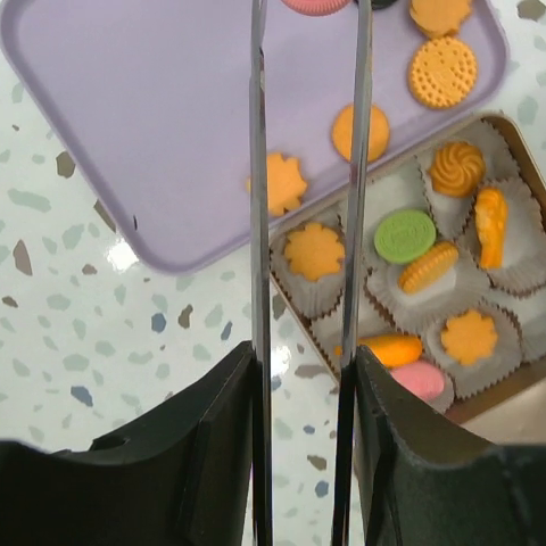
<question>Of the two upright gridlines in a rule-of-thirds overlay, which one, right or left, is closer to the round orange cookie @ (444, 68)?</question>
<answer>right</answer>
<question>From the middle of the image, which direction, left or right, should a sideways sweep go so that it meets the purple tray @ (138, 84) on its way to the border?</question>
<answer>left</answer>
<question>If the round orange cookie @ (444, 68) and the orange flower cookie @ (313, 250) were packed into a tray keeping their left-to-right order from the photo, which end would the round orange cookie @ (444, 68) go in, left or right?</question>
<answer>right</answer>
